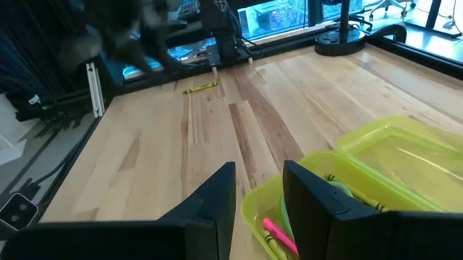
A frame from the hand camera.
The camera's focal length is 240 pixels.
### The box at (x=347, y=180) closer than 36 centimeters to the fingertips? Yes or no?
Yes

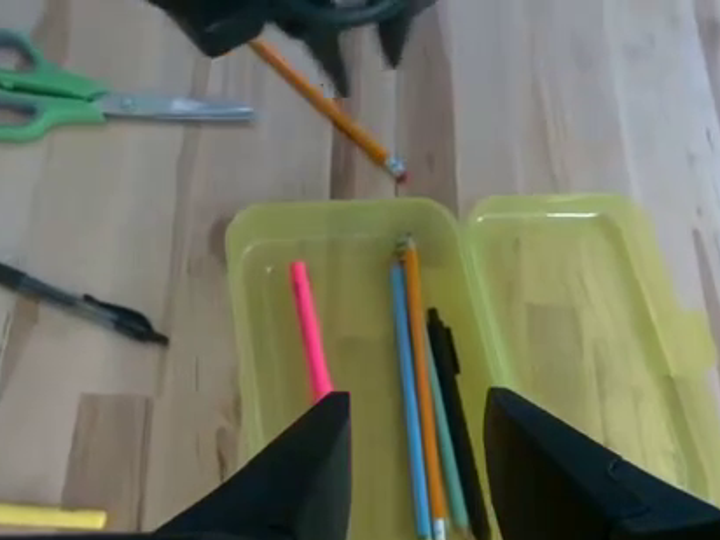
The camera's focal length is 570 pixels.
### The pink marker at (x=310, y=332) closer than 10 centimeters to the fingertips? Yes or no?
No

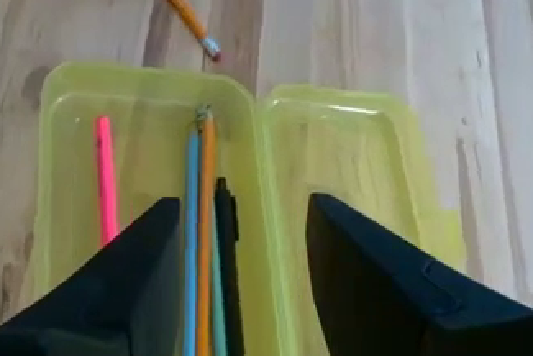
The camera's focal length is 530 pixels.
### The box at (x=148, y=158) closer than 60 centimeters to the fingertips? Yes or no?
Yes

